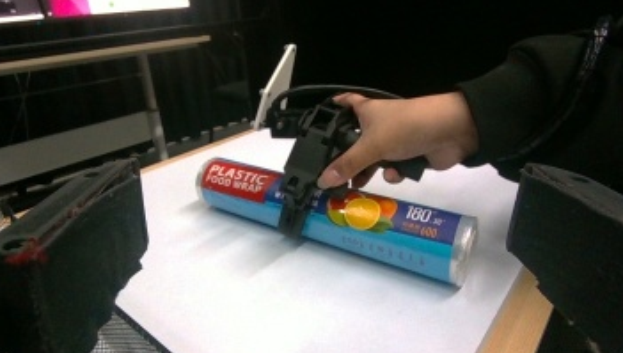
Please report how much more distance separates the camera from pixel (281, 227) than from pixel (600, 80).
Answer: ~12.2 centimetres.
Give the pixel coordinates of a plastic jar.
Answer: No plastic jar in view.
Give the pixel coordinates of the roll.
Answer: (394, 224)
